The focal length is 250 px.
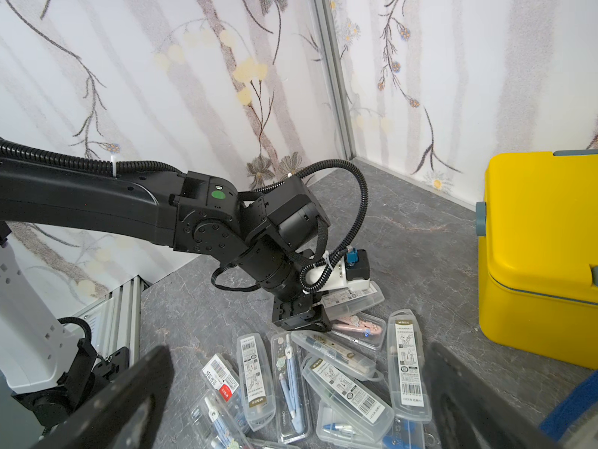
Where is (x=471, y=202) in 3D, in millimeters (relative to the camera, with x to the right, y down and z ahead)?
(366, -44, 548)

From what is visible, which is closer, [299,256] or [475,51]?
[299,256]

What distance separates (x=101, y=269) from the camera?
66.3cm

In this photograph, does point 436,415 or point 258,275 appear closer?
point 436,415

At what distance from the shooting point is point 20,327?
0.967 ft

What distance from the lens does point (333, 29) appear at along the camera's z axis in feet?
2.111

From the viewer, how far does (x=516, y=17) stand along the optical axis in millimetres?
354

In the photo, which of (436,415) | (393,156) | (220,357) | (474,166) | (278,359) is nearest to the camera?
(436,415)

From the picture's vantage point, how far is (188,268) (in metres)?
0.680

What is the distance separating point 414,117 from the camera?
581mm

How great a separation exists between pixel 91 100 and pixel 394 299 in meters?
0.696

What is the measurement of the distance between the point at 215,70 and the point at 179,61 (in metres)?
0.079

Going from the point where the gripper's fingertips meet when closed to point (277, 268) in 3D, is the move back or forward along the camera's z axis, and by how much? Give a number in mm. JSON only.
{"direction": "forward", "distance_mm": 221}

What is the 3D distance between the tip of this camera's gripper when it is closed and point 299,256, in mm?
227

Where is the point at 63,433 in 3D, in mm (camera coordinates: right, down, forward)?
(-59, 49, 63)

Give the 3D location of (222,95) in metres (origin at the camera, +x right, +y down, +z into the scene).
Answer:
(-0.189, -0.298, 0.615)

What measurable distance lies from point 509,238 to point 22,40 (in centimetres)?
80.1

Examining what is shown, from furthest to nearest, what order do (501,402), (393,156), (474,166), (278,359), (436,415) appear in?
1. (393,156)
2. (474,166)
3. (278,359)
4. (436,415)
5. (501,402)

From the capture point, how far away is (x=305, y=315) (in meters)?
0.335

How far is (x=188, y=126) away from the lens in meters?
0.609

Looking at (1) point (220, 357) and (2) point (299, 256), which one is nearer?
(2) point (299, 256)

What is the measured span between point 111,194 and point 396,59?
585 mm

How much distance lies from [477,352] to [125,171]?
47.3 centimetres

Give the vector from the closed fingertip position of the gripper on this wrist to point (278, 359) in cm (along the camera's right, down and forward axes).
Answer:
(-3.1, 15.4, 31.7)

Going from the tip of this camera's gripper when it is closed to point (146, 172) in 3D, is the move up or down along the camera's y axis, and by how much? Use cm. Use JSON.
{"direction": "up", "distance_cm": 9.7}

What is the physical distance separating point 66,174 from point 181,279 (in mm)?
488

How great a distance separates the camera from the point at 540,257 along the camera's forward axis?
0.861 feet
